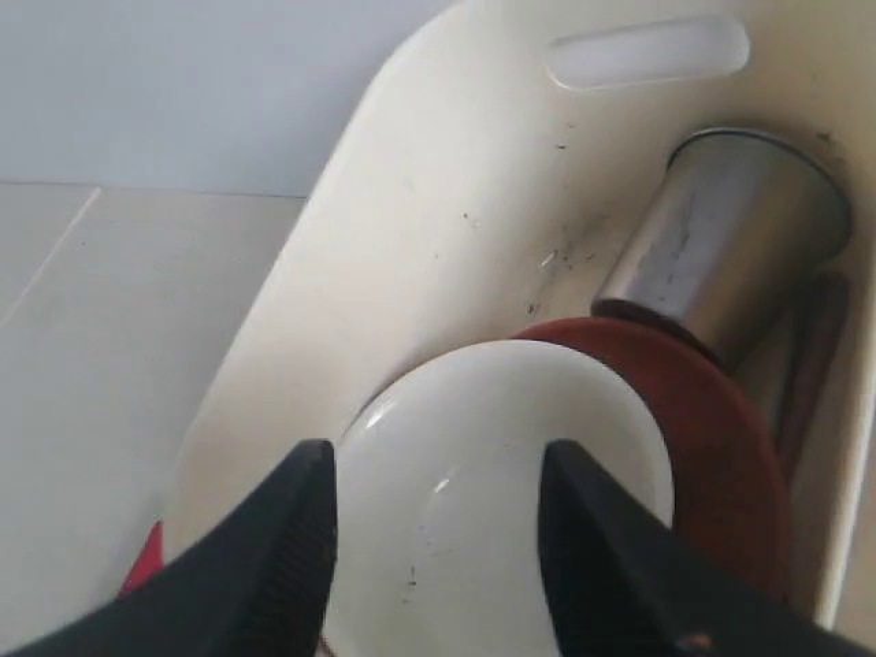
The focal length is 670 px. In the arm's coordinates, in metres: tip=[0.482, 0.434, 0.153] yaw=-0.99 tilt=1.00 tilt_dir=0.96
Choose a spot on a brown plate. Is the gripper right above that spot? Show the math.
Brown plate: pixel (726, 426)
Going straight down, the gripper lands at: (667, 608)
Error right in the image ≈ 0.038 m
Error up in the image ≈ 0.048 m
Image right, in the arm's axes = (cos(yaw), sin(yaw)) = (cos(-0.99), sin(-0.99)) = (0.549, -0.836)
Image up, in the arm's axes = (-sin(yaw), cos(yaw)) = (0.836, 0.549)
Move = error right × image right + error up × image up = 0.038 × (0.549, -0.836) + 0.048 × (0.836, 0.549) = (0.061, -0.005) m
New position = tip + move = (0.482, 0.434) + (0.061, -0.005) = (0.543, 0.429) m
Length of the move = √(0.061² + (-0.005)²) = 0.061 m
Lined up (within 0.02 m)? 0.061 ≥ 0.02, so no
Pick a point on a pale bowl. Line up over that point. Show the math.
Pale bowl: pixel (519, 396)
Going straight down, the gripper lands at: (667, 608)
Error right in the image ≈ -0.031 m
Error up in the image ≈ 0.069 m
Image right, in the arm's axes = (cos(yaw), sin(yaw)) = (cos(-0.99), sin(-0.99)) = (0.549, -0.836)
Image up, in the arm's axes = (-sin(yaw), cos(yaw)) = (0.836, 0.549)
Move = error right × image right + error up × image up = -0.031 × (0.549, -0.836) + 0.069 × (0.836, 0.549) = (0.041, 0.064) m
New position = tip + move = (0.482, 0.434) + (0.041, 0.064) = (0.523, 0.498) m
Length of the move = √(0.041² + 0.064²) = 0.076 m
Lined up before moving (within 0.02 m)? 0.076 ≥ 0.02, so no
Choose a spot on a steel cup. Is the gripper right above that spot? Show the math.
Steel cup: pixel (726, 240)
Going straight down, the gripper lands at: (667, 608)
Error right in the image ≈ 0.053 m
Error up in the image ≈ 0.121 m
Image right, in the arm's axes = (cos(yaw), sin(yaw)) = (cos(-0.99), sin(-0.99)) = (0.549, -0.836)
Image up, in the arm's axes = (-sin(yaw), cos(yaw)) = (0.836, 0.549)
Move = error right × image right + error up × image up = 0.053 × (0.549, -0.836) + 0.121 × (0.836, 0.549) = (0.130, 0.022) m
New position = tip + move = (0.482, 0.434) + (0.130, 0.022) = (0.612, 0.456) m
Length of the move = √(0.130² + 0.022²) = 0.132 m
Lined up (within 0.02 m)? 0.132 ≥ 0.02, so no
